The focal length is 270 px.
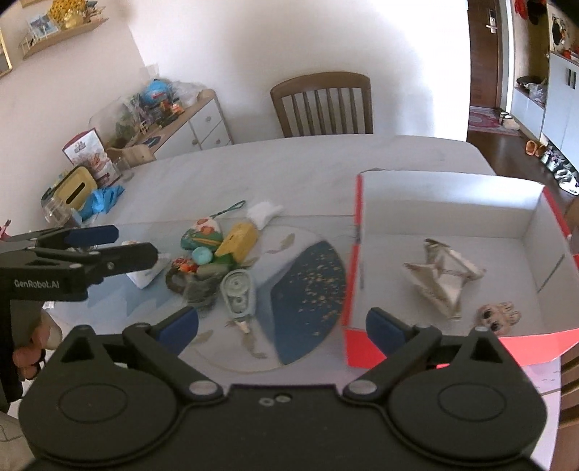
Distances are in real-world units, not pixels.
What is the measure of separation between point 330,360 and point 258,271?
0.566 feet

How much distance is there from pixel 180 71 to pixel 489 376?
5.129 ft

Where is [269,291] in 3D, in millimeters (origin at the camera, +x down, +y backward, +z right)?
(61, -369, -20)

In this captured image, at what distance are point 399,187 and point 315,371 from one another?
24.7 centimetres

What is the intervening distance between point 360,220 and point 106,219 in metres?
0.712

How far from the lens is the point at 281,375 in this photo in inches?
11.24

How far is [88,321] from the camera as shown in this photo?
0.411 meters

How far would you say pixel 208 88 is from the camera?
1.196m

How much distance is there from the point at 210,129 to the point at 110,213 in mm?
728

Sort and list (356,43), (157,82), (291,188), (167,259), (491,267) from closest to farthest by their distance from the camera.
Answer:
(491,267), (167,259), (291,188), (356,43), (157,82)

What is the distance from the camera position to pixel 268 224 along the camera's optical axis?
46.2 cm

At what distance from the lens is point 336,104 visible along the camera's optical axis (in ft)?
3.649

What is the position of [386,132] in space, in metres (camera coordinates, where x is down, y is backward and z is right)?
(-0.579, -1.213, 0.520)

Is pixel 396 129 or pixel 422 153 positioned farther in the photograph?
pixel 396 129

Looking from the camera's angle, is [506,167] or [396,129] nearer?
[396,129]

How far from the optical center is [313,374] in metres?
0.278

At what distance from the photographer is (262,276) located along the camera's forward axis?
390 millimetres

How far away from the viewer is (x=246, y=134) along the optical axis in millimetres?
1383

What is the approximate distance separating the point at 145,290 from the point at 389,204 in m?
0.419

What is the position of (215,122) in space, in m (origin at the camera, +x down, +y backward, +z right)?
(-0.634, -1.244, -0.348)

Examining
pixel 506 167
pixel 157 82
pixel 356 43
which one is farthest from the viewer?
pixel 506 167

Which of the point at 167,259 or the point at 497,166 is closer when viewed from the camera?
the point at 167,259

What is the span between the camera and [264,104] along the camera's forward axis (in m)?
1.227
